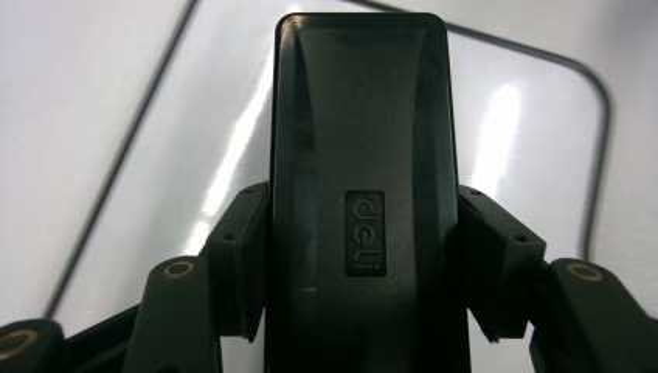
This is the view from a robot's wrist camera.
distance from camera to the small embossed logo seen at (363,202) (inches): 3.1
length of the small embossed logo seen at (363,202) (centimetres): 1.9
